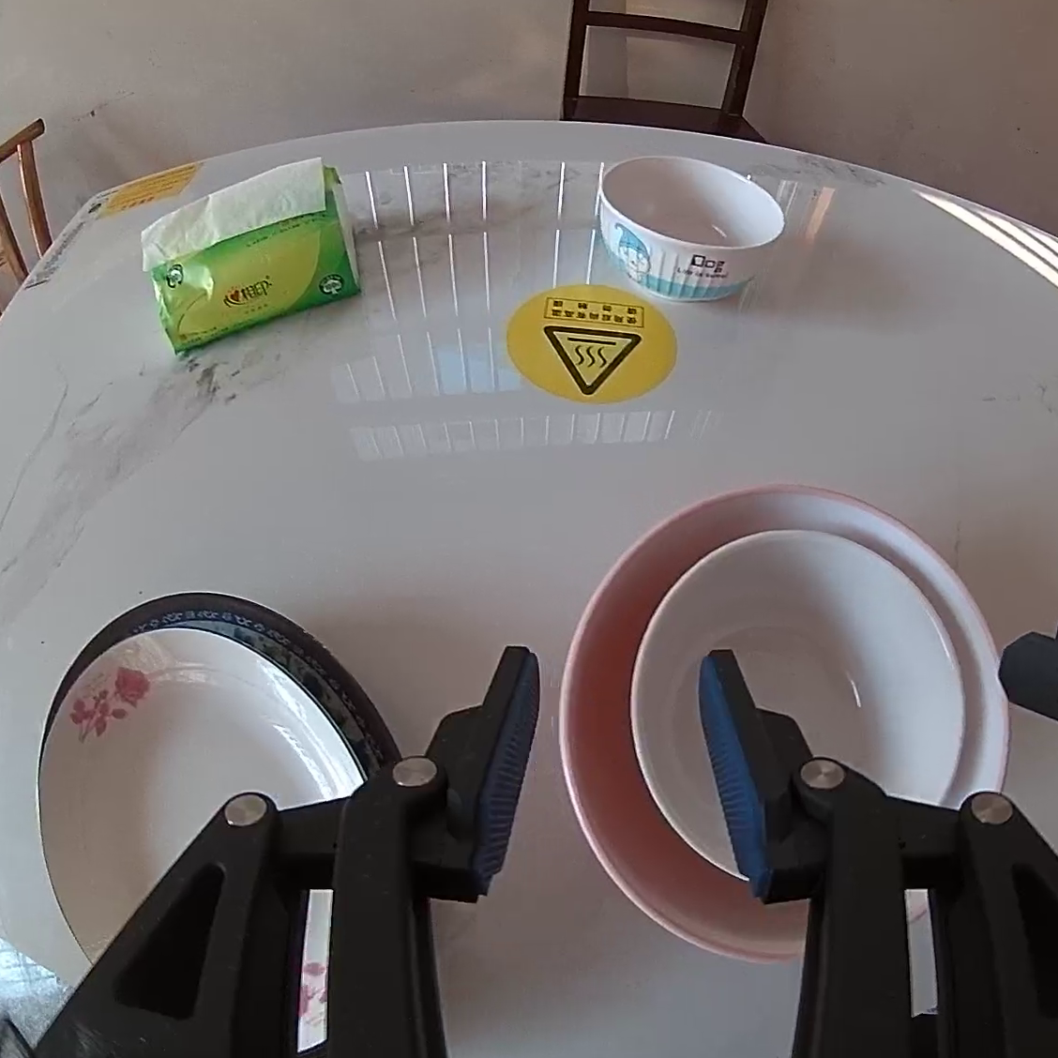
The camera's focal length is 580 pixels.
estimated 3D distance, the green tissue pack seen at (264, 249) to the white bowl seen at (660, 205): 254 mm
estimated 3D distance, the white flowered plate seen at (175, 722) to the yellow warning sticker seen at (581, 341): 286 mm
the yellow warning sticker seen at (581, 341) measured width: 97 mm
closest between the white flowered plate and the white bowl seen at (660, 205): the white flowered plate
